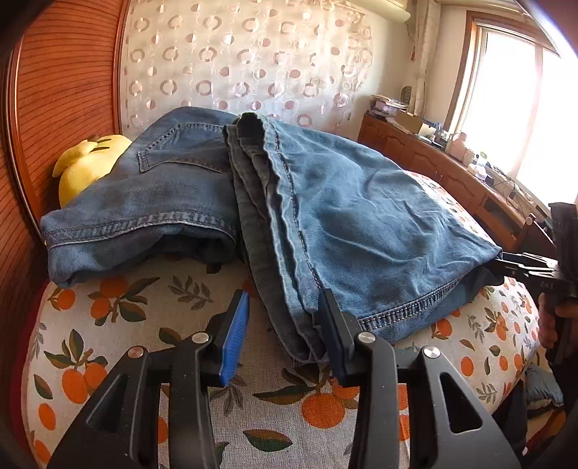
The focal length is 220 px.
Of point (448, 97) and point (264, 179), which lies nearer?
point (264, 179)

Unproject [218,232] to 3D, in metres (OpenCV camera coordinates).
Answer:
(-0.041, -0.006, 0.135)

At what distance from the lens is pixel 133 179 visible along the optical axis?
0.134 meters

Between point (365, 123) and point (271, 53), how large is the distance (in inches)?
44.09

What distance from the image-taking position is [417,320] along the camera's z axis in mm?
130

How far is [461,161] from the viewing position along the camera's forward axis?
1219 millimetres

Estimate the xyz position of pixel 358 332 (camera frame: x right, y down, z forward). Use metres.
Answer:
(0.029, 0.036, 0.080)

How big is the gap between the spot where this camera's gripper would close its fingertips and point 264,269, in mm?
22

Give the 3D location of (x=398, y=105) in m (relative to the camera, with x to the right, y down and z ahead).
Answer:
(1.061, -1.269, 1.578)

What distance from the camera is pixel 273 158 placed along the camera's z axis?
165 millimetres

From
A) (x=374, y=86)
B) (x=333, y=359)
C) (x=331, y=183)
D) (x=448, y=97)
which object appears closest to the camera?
(x=333, y=359)

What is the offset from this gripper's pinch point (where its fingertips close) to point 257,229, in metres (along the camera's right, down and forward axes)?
(-0.017, -0.043, 0.015)

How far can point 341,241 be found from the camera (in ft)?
0.482

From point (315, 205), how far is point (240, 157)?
0.239 ft

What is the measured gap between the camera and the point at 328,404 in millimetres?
104

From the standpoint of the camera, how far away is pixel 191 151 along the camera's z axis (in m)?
0.196

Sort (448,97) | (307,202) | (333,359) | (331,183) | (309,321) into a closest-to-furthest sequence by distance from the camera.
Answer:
(333,359) < (309,321) < (307,202) < (331,183) < (448,97)

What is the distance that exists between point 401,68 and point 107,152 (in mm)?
2551

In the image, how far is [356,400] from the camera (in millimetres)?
106

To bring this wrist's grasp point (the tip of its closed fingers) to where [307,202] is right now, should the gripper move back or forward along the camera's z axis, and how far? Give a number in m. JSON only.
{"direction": "forward", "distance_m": 0.031}

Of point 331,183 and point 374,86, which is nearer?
point 331,183

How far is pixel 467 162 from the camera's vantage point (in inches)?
46.15

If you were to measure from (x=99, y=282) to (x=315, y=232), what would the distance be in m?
0.171

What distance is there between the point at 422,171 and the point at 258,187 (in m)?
1.693

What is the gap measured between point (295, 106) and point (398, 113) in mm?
935

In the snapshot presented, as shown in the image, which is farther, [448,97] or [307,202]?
[448,97]

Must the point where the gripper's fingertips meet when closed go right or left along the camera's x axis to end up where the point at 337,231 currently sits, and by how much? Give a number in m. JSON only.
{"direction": "right", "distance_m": 0.037}
